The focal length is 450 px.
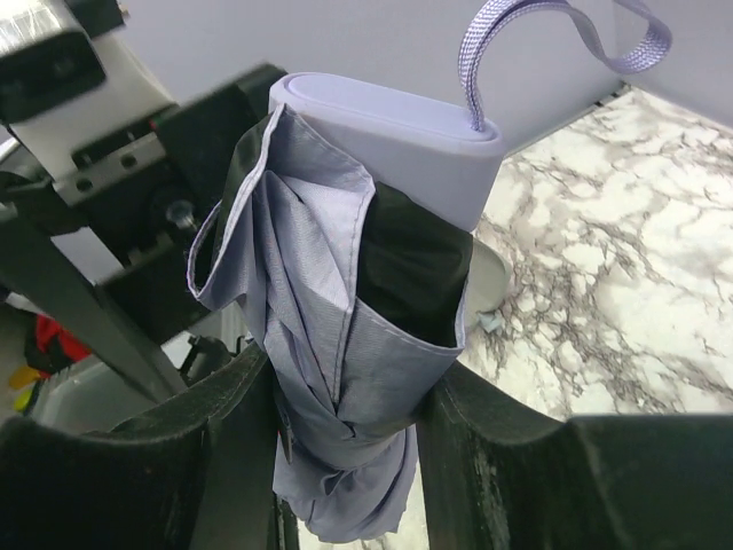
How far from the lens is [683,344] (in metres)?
0.457

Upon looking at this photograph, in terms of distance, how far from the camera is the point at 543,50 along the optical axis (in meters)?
0.727

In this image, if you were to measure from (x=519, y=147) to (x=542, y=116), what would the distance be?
0.082 metres

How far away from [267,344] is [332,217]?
1.46 inches

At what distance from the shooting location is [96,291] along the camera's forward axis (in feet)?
0.603

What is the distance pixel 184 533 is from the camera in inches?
2.68

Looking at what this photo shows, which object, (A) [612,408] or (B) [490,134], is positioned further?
(A) [612,408]

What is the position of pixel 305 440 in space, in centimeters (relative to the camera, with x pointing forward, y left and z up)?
(12.0, 1.7, -4.4)

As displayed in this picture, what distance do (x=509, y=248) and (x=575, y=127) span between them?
26.9 centimetres

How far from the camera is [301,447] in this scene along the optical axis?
12.3cm

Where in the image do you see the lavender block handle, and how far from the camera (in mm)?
(395, 132), 90 mm

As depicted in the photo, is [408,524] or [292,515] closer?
[408,524]

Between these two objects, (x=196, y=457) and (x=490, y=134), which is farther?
(x=490, y=134)

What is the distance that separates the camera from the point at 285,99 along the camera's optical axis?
9.1cm

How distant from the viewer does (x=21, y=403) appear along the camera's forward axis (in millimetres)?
2231

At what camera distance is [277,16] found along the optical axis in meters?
0.617

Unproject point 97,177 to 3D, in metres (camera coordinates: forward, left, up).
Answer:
(0.187, 0.114, 0.042)

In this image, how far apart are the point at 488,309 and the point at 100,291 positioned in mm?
486
